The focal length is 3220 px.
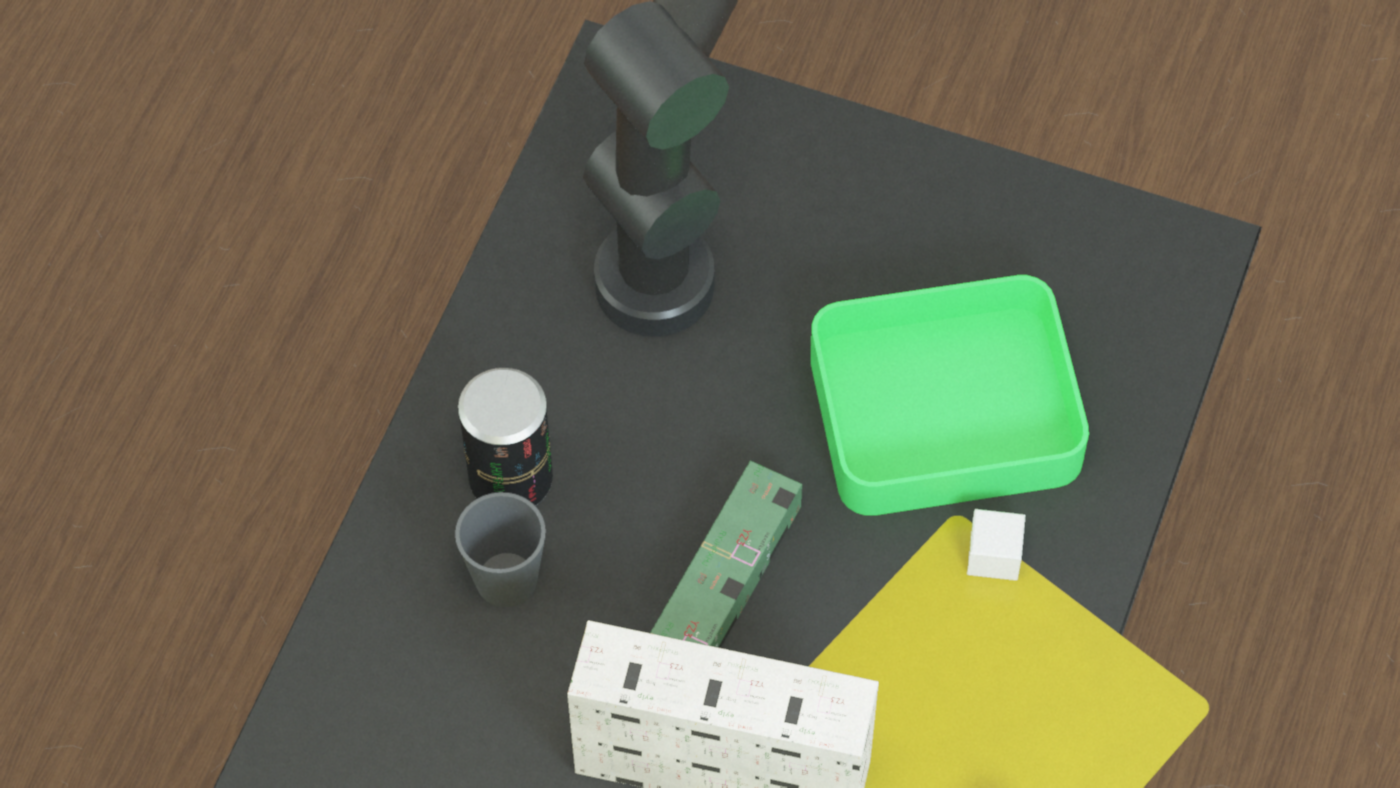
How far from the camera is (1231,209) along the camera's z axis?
3500 millimetres

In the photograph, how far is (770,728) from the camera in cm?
227.2

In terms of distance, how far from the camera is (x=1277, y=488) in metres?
3.332

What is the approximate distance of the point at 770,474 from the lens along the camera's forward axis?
2.492 metres

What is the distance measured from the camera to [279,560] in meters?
3.297

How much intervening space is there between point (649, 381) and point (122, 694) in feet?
2.937

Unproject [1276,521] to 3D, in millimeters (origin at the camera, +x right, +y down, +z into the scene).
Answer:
(592, 131, 3313)

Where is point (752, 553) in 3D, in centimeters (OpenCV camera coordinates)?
(4.0, 12.2, 245.9)

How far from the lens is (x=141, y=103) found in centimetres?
357.6

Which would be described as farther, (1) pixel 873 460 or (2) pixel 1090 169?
(2) pixel 1090 169

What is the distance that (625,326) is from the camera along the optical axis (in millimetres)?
2593

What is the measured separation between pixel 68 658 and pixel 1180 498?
1.145m

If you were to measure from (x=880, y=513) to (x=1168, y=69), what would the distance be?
1.226m

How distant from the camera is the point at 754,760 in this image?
231.3 cm

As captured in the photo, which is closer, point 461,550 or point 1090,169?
point 461,550

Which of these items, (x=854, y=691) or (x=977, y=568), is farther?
(x=977, y=568)

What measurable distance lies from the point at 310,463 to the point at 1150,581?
874 mm
